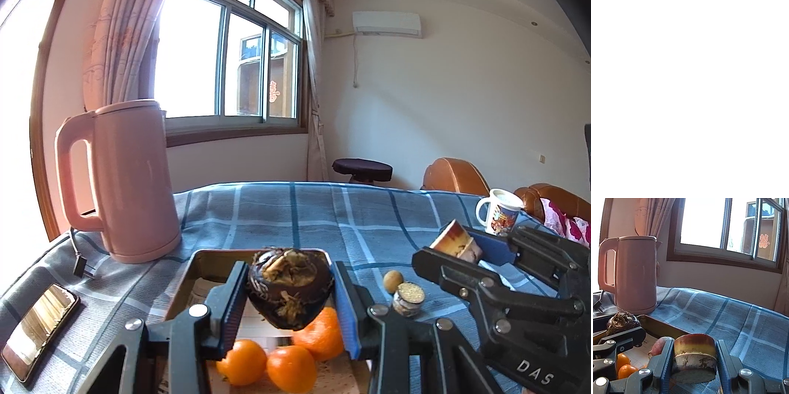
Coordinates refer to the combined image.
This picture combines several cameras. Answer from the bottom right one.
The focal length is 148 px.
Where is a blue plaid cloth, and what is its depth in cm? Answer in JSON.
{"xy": [764, 332], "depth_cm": 34.5}
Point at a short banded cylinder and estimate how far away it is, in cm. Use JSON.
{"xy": [694, 357], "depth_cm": 9.3}
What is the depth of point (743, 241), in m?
1.59
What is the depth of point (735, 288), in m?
1.64
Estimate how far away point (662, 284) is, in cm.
121.2
